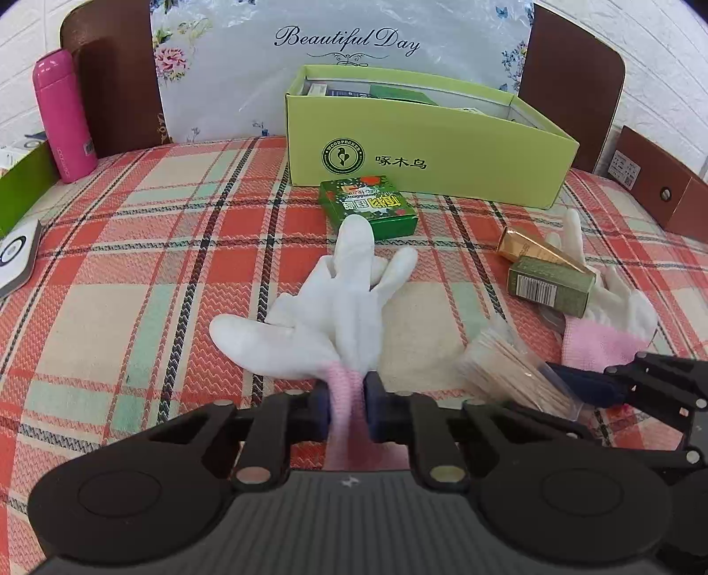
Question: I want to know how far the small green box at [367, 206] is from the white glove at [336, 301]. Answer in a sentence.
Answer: Going straight from the small green box at [367, 206] to the white glove at [336, 301] covers 103 millimeters.

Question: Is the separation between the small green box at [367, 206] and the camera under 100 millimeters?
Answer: No

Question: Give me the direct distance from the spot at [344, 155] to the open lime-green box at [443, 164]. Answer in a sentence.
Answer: In the real scene, the spot at [344, 155] and the open lime-green box at [443, 164] are separated by 87 millimeters, point to point.

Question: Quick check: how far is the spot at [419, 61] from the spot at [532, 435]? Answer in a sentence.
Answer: The distance of the spot at [419, 61] from the spot at [532, 435] is about 413 millimeters.

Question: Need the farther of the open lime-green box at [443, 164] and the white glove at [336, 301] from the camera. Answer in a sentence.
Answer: Between the open lime-green box at [443, 164] and the white glove at [336, 301], the one lying at greater depth is the open lime-green box.

